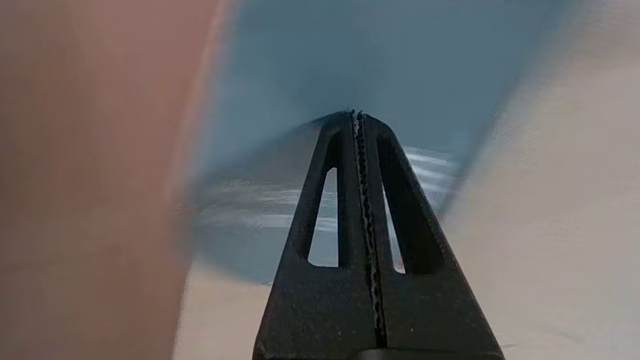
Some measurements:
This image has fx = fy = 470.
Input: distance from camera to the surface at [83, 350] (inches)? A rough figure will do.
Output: 21
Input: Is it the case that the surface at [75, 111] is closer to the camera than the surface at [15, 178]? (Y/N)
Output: Y
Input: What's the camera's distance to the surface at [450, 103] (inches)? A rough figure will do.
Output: 6
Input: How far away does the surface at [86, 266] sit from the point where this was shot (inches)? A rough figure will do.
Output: 18
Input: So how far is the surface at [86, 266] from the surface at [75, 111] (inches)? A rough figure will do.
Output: 7
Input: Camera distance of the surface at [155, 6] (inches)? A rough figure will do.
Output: 12
